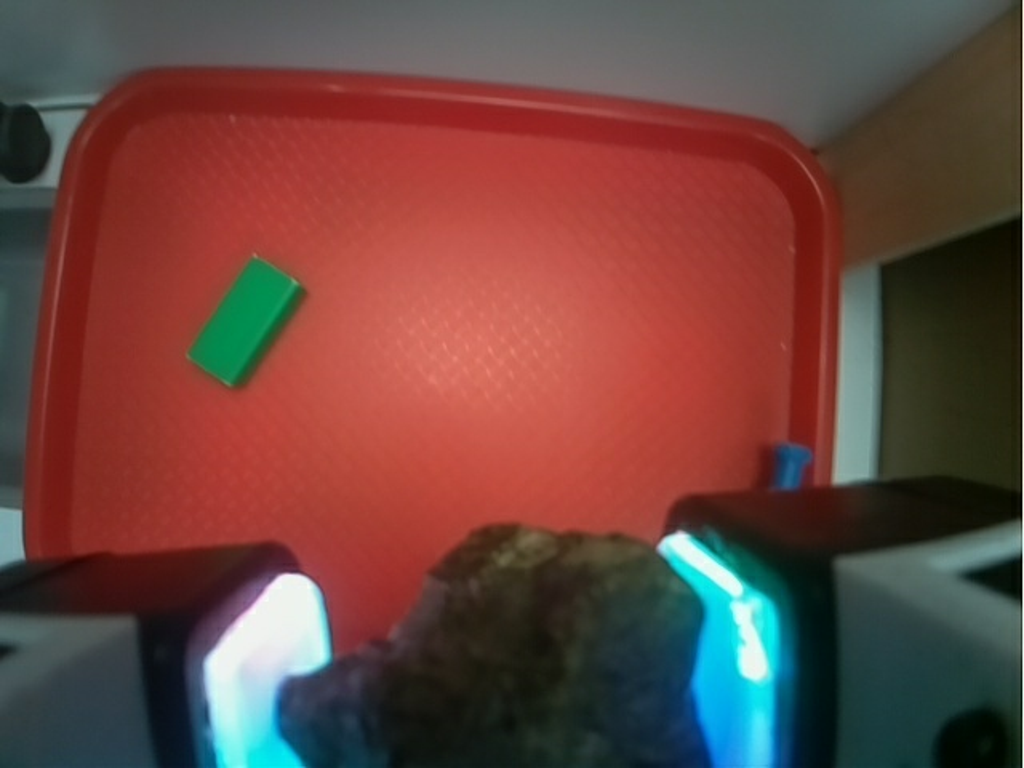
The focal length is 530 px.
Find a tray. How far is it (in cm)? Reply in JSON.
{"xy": [480, 112], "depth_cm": 27.1}
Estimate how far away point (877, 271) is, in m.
0.283
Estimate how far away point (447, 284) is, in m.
0.275
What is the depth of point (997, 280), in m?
0.209
